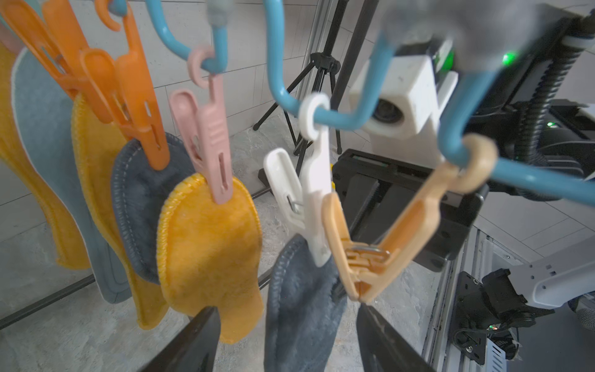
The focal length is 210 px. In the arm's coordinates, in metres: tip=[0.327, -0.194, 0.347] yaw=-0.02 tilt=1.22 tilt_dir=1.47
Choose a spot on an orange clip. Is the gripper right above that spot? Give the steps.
Orange clip: at (138, 113)
Spot straight below the gripper: below the image
Error right in the image ~ -0.090 m
Error up in the image ~ 0.078 m
Image right, in the arm's axes = (cos(yaw), sin(yaw)) = (cos(-0.02), sin(-0.02)) = (1.000, -0.020)
Image up, in the arm's axes = (-sin(yaw), cos(yaw)) = (0.020, 1.000)
Move = error right * image right + error up * image up = -0.090 * (1.000, -0.020) + 0.078 * (0.020, 1.000) = (-0.088, 0.080) m
Goal = tip + move = (0.327, -0.194) + (-0.088, 0.080) = (0.239, -0.114) m
Distance to move = sqrt((-0.088)**2 + 0.080**2) = 0.119 m
Lined up (within 0.02 m)? 0.119 >= 0.02, so no
